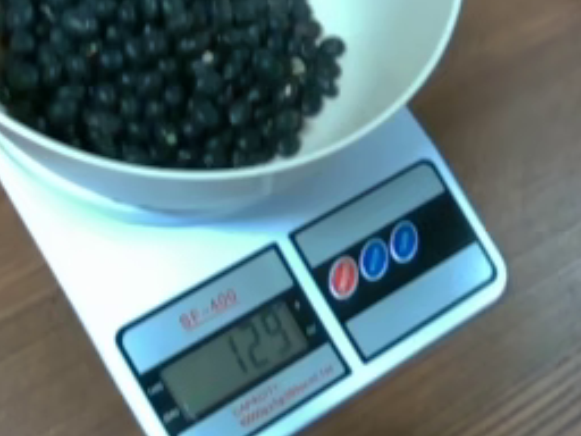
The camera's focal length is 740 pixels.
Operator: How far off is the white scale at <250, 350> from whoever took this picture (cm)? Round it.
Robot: ~26 centimeters
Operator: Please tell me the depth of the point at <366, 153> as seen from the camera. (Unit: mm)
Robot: ~290 millimeters
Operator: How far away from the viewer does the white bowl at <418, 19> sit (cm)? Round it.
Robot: ~24 centimeters
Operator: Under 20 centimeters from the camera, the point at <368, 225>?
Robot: No
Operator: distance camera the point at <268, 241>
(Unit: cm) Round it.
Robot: ~27 centimeters
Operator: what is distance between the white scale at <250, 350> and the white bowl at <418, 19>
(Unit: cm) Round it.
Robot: ~12 centimeters
